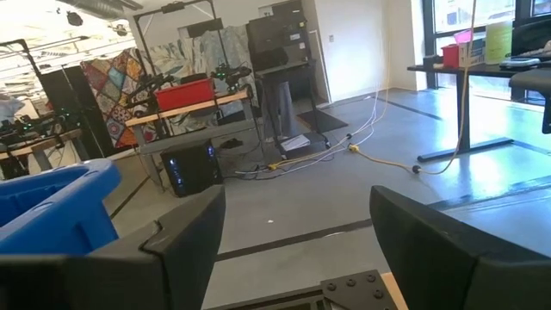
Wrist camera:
Query: Measure how far the bin at (54, 216) sits above or below the gripper's centerline in the wrist view. I need it in inches.
Result: down by 1.2 inches
Query: Is the bin at (54, 216) positioned to the left or right of the gripper in this frame?
Result: left
Query: How far ahead along the tool axis is the bin at (54, 216) from the TCP? I need it in inches.
Result: approx. 1.3 inches
